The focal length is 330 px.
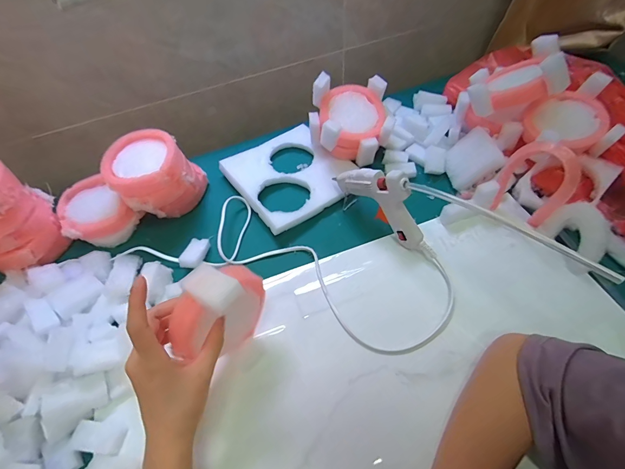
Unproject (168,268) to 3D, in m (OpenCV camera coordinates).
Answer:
(-0.191, 0.046, 0.440)

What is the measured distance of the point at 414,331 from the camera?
39.3 cm

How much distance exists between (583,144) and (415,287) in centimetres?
30.0

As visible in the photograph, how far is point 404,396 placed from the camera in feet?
1.14

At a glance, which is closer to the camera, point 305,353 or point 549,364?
point 549,364

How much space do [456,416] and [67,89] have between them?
0.75 meters

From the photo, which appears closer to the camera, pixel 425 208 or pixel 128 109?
pixel 425 208

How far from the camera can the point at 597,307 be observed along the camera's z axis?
39.3cm

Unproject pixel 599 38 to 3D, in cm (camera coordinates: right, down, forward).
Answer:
(57.8, -39.4, 66.8)

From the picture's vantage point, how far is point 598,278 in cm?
41.7

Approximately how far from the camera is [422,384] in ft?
1.16

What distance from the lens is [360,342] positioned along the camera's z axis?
1.254 feet

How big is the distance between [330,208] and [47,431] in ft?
1.38

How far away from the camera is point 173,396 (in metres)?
0.26

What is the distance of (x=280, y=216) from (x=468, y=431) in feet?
1.09

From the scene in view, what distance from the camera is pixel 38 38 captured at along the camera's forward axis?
19.52 inches

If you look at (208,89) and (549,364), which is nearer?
(549,364)

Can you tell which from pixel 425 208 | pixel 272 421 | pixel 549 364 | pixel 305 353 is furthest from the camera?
pixel 425 208

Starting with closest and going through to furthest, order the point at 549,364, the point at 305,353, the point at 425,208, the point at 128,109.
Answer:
the point at 549,364
the point at 305,353
the point at 425,208
the point at 128,109

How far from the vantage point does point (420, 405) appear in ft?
1.12

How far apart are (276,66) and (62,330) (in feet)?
1.86

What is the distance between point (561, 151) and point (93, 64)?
2.258 ft

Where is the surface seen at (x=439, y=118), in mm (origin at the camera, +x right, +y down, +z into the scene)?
(216, -197, 564)
